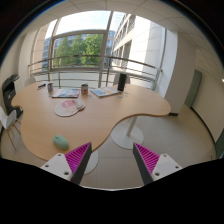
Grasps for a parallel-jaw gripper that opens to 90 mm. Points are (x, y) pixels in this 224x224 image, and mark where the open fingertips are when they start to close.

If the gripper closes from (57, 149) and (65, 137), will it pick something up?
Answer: Yes

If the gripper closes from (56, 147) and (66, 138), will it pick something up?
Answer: Yes

